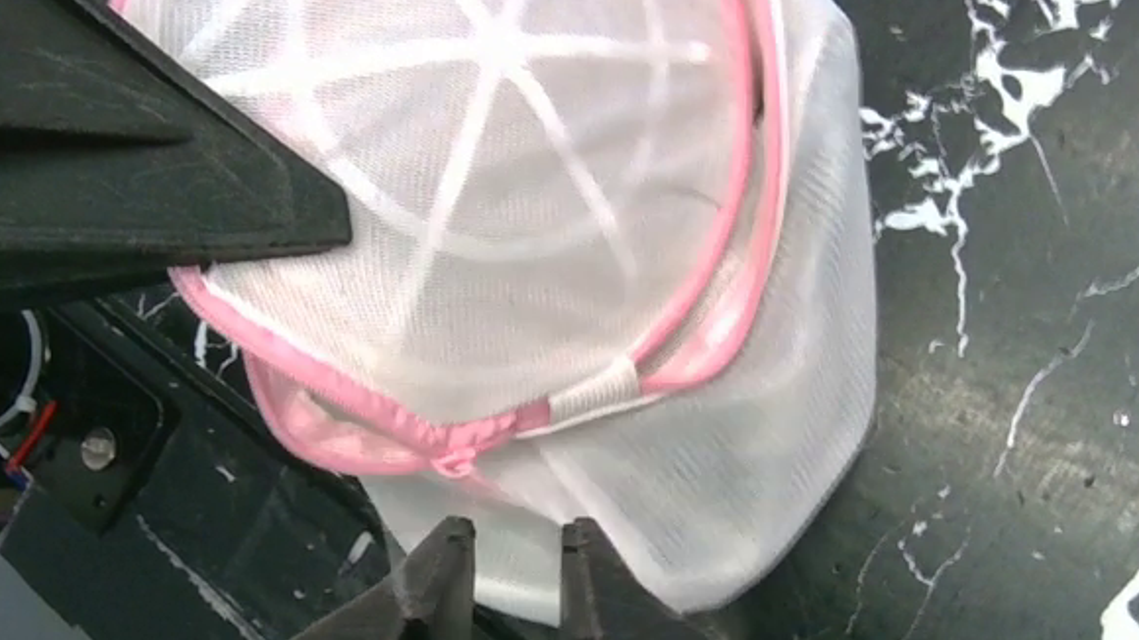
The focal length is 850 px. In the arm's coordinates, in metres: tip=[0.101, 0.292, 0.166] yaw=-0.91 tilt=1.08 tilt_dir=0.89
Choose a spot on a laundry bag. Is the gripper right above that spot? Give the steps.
Laundry bag: at (576, 340)
Where the gripper would land: (709, 554)
Error right in the image ≈ -0.002 m
Error up in the image ≈ 0.046 m
Image right, in the arm's axes = (cos(yaw), sin(yaw)) = (cos(-0.91), sin(-0.91)) = (0.614, -0.790)
Image up, in the arm's axes = (-sin(yaw), cos(yaw)) = (0.790, 0.614)
Move = error right × image right + error up × image up = -0.002 × (0.614, -0.790) + 0.046 × (0.790, 0.614) = (0.035, 0.030) m
New position = tip + move = (0.101, 0.292) + (0.035, 0.030) = (0.136, 0.322) m
Length of the move = √(0.035² + 0.030²) = 0.046 m
Lined up (within 0.02 m)? 0.046 ≥ 0.02, so no
